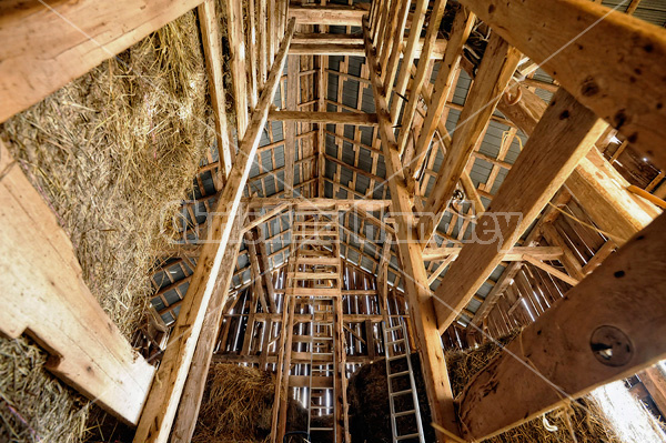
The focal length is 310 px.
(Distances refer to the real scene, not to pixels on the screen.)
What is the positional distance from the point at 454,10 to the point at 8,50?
444 cm

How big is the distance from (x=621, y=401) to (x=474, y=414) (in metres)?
3.98

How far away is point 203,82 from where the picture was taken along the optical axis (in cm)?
235

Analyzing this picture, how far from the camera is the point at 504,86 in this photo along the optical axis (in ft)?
4.96

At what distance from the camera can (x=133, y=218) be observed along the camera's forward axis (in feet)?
5.30

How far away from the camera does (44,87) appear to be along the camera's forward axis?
2.72 feet

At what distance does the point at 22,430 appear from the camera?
3.01 ft

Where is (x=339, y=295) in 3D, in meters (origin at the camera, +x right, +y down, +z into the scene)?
(0.12, 1.45, 6.04)

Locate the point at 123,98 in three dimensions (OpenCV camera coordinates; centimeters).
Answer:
(-99, -58, 147)

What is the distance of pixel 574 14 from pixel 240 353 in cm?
1044

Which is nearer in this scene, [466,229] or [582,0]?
[582,0]

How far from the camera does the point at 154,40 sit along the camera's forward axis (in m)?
1.72

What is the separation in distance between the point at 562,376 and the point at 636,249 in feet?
1.34

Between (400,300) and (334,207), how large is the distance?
6645 millimetres

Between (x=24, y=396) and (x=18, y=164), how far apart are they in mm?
680

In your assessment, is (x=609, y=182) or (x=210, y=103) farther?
(x=210, y=103)

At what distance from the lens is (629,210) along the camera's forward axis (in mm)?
1716

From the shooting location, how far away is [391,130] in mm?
3277

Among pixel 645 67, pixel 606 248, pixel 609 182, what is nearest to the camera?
pixel 645 67

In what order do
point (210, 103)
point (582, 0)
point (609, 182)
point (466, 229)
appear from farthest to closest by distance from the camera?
point (466, 229)
point (210, 103)
point (609, 182)
point (582, 0)

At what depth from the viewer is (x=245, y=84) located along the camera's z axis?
9.72ft

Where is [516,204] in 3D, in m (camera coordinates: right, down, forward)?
(0.68, -0.06, 1.15)
